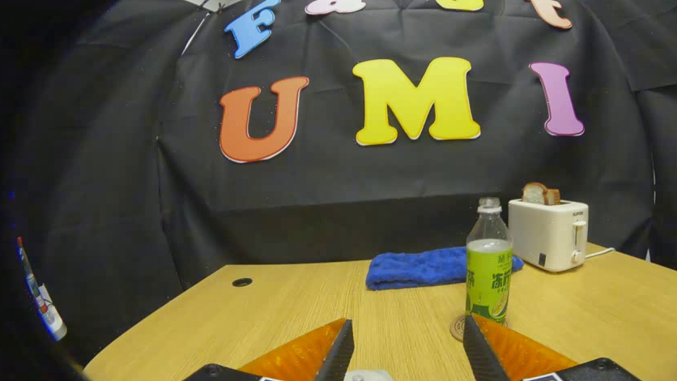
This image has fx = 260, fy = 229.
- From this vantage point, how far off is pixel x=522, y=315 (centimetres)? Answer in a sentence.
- Pixel x=522, y=315 lies at roughly 26.2 centimeters from the camera.
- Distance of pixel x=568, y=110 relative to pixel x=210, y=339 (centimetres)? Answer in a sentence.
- Pixel x=210, y=339 and pixel x=568, y=110 sit about 104.5 centimeters from each other.
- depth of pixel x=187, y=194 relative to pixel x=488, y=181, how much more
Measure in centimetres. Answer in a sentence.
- The distance from the camera to pixel x=187, y=194 exceeds that to pixel x=488, y=181 by 16.6 centimeters.
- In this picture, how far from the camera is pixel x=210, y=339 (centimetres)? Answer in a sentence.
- The camera is separated from pixel x=210, y=339 by 30.9 centimeters.
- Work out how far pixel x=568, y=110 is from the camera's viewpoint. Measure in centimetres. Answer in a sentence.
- The photo places pixel x=568, y=110 at a depth of 50.5 centimeters.
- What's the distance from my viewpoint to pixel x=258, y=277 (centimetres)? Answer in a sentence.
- From where the picture was taken, pixel x=258, y=277 is about 59.5 centimeters away.
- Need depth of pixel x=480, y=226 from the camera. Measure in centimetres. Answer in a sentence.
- Seen from the camera, pixel x=480, y=226 lies at a depth of 25.0 centimeters.
